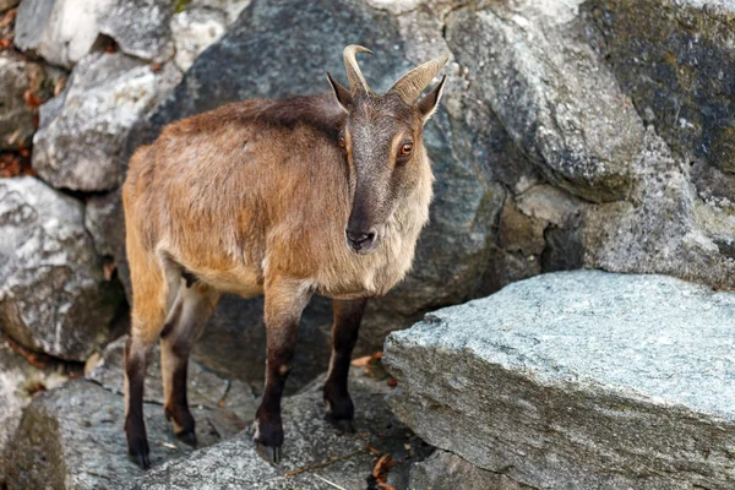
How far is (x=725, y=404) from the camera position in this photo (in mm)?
3891

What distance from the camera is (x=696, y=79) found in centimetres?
541

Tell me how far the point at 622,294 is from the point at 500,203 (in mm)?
1340

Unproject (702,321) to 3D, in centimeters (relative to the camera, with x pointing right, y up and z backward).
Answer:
(177, -40, -479)

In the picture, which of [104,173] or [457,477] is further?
[104,173]

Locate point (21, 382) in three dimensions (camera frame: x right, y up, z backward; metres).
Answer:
(-2.88, -1.15, -7.55)

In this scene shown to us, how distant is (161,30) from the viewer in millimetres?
7371

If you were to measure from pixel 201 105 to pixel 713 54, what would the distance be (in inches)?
140

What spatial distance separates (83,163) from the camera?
733 centimetres

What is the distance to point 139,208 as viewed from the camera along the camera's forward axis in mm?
6059

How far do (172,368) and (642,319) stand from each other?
3186mm

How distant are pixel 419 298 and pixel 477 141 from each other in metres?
1.16

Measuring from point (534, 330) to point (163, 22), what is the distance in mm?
4272

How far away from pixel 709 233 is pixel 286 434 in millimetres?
2798

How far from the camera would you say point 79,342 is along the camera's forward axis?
299 inches

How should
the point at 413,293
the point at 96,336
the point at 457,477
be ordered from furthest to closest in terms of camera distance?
the point at 96,336
the point at 413,293
the point at 457,477

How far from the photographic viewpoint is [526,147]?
6125 millimetres

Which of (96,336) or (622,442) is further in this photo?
(96,336)

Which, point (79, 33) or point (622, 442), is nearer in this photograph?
point (622, 442)

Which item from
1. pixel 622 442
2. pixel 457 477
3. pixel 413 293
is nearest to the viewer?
pixel 622 442

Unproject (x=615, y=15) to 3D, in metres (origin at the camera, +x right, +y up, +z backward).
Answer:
(1.60, 1.48, -5.85)

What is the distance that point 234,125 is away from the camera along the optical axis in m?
5.73

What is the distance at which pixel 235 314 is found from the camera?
22.6 feet
